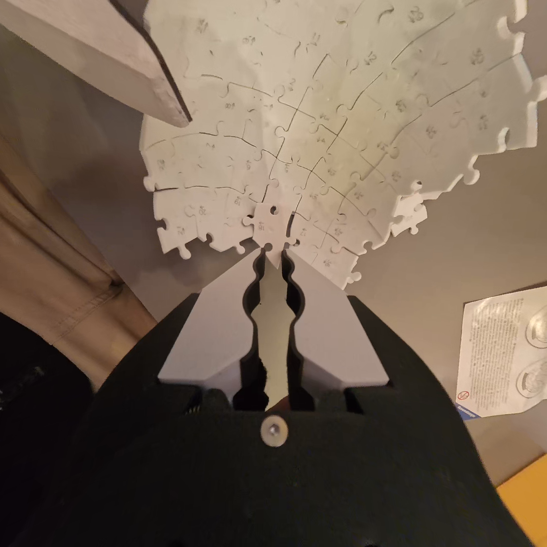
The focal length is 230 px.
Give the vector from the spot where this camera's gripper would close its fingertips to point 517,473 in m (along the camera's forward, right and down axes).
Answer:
(0.144, 0.315, 0.274)

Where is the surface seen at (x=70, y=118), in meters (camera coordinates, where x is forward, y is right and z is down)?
(0.132, -0.117, -0.089)

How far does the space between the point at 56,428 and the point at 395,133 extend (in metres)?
0.270

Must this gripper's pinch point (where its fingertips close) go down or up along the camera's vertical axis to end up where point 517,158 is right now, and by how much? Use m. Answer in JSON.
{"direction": "up", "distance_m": 0.069}

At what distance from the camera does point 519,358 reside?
22.9cm

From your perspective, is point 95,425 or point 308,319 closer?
point 95,425

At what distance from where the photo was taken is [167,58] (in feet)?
0.258

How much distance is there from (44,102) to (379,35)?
17.3cm

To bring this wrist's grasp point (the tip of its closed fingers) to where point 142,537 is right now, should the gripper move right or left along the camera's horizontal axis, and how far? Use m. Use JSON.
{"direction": "left", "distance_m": 0.021}

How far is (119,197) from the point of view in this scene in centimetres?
14.8

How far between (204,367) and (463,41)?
12.9 centimetres

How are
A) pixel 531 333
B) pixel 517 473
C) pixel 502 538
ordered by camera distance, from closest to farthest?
pixel 502 538
pixel 531 333
pixel 517 473

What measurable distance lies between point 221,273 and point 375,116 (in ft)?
0.430

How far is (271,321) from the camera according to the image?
0.190 meters

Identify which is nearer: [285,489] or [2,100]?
[285,489]

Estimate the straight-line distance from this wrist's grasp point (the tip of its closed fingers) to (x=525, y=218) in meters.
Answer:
0.204

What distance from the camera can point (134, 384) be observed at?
0.062 m

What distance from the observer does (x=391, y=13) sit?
80mm

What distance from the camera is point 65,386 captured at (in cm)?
17.0

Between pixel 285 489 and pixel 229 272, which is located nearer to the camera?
pixel 285 489

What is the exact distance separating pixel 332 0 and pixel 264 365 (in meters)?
0.219

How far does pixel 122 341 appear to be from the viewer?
0.200m

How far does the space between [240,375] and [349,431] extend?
0.034m

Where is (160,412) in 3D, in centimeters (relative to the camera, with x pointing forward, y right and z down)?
(5.6, -2.8, 3.4)

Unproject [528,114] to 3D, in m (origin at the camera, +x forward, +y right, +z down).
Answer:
(0.070, 0.077, -0.048)

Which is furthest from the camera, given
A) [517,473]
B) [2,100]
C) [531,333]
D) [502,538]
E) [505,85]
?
[517,473]

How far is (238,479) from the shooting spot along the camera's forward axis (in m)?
0.043
